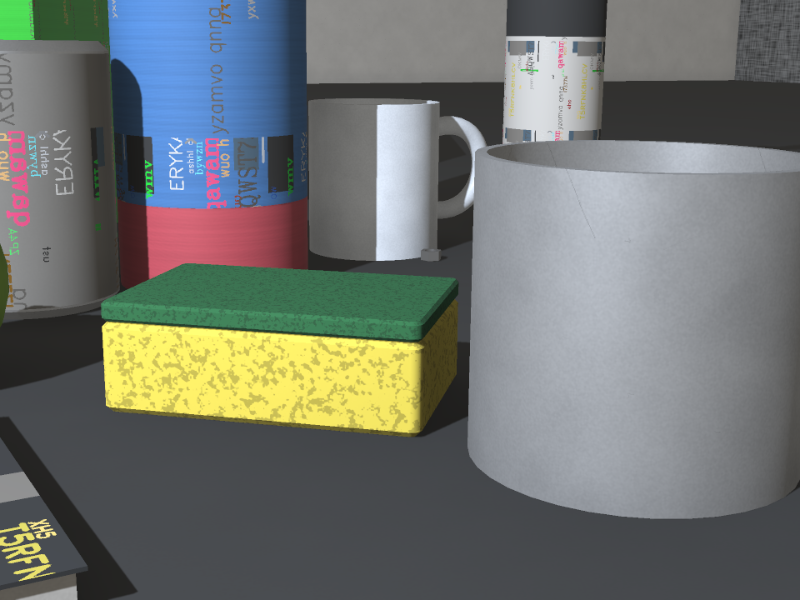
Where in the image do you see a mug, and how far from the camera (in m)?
[380, 177], 0.572 m

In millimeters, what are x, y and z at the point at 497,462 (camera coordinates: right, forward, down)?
(25, 289, 42)

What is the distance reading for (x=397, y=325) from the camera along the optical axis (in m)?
0.31

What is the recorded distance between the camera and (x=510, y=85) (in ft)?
2.21

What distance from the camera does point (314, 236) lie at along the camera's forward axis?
598 millimetres

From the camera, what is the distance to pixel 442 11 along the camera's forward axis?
3.15m

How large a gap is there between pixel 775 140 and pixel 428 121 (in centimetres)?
89.5

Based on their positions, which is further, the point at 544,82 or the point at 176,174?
the point at 544,82

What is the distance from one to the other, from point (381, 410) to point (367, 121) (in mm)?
274

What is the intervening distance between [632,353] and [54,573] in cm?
13.5

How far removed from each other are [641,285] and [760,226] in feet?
0.10

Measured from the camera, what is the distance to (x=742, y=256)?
0.26 m

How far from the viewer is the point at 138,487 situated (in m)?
0.28

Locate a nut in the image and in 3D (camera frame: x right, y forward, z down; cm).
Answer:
[431,255], at (1.6, 58.0, -2.3)

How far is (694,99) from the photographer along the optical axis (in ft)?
7.72

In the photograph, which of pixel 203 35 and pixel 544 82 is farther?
pixel 544 82

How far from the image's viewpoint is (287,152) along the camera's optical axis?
19.58 inches

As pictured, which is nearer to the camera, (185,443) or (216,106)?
(185,443)

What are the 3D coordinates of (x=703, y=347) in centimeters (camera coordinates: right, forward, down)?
(7.0, 25.9, 1.1)
